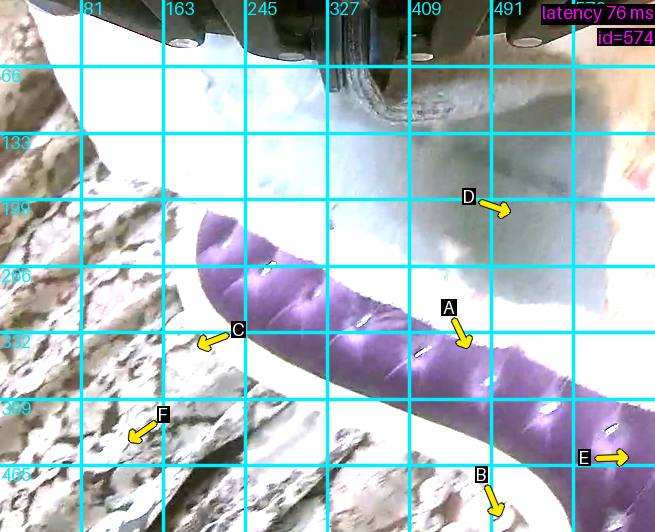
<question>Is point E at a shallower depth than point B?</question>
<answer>yes</answer>
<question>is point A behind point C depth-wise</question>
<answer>no</answer>
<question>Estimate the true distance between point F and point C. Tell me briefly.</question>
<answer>Straight line: 0.200 m.</answer>
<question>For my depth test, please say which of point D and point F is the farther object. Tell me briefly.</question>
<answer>My answer is point F.</answer>
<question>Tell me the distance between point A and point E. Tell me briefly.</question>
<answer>Roughly 0.263 m in a straight line.</answer>
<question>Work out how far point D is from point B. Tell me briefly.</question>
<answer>About 0.446 m, straight-line.</answer>
